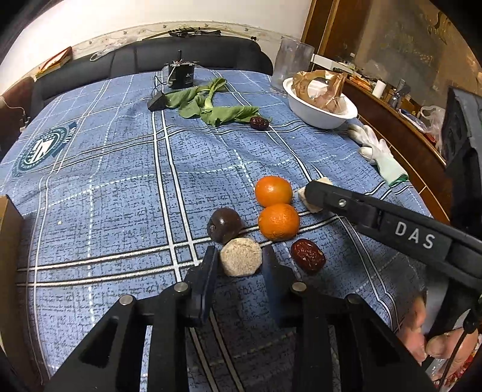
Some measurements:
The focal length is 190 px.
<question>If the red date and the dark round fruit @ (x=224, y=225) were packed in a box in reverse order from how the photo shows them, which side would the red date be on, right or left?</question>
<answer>left</answer>
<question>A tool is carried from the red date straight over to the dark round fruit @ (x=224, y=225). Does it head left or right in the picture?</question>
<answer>left</answer>
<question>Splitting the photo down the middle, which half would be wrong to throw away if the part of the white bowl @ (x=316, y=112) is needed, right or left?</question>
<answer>right</answer>
